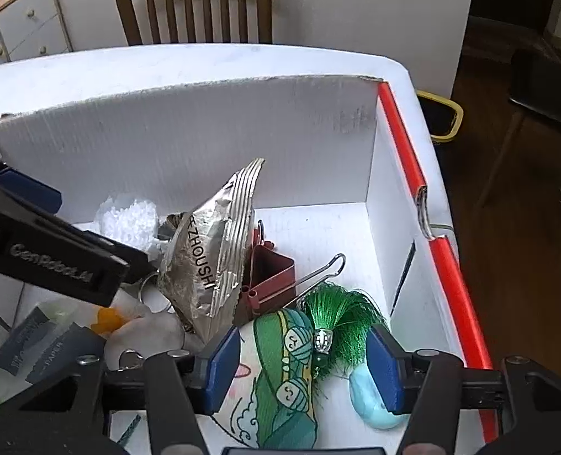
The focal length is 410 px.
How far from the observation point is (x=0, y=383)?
16.7 cm

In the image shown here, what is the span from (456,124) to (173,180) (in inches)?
41.09

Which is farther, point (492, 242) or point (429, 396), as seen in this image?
point (492, 242)

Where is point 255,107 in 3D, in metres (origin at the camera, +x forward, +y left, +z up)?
(0.246, 0.015, 0.073)

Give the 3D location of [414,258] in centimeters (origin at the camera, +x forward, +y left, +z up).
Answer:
(18.8, -6.3, -1.5)

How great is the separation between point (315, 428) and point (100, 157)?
0.717ft

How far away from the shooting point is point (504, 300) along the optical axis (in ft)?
3.57

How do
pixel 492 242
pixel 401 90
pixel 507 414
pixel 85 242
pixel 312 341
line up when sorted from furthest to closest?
pixel 492 242
pixel 401 90
pixel 312 341
pixel 85 242
pixel 507 414

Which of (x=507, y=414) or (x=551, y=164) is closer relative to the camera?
(x=507, y=414)

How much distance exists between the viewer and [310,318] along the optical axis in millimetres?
223

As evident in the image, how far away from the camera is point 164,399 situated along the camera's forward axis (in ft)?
0.24

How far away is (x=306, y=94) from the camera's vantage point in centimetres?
23.9

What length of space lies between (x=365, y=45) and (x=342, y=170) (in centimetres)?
101.0

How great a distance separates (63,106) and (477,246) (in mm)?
1260

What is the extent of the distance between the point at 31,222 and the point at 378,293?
20.6 cm

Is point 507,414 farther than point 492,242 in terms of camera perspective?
No

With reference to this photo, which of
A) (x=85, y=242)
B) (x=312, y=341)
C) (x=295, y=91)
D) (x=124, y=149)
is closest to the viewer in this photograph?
(x=85, y=242)

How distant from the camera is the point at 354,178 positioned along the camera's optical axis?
0.950 feet

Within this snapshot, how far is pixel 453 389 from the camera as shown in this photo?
0.07m

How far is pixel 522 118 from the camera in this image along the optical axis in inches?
38.41

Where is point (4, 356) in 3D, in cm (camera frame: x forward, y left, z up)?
(17.4, 14.6, -6.6)

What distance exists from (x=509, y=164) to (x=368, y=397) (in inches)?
61.33

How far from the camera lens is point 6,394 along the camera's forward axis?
0.16m
